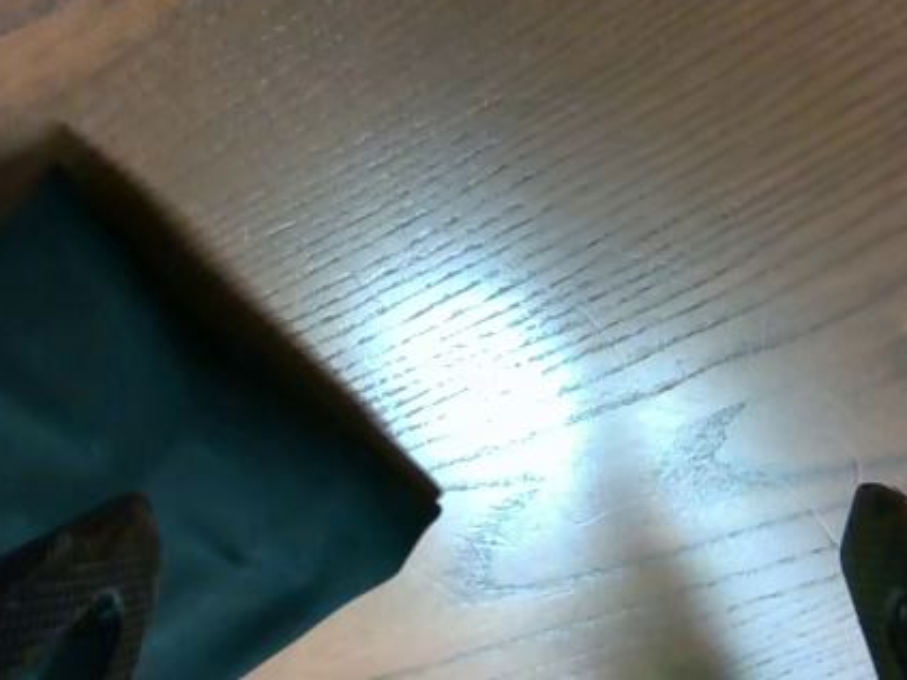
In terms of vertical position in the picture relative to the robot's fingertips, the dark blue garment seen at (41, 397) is further up.
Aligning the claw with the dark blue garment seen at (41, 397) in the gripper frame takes 138 mm to the left and 45 mm down.
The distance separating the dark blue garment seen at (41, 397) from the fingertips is 179 mm.
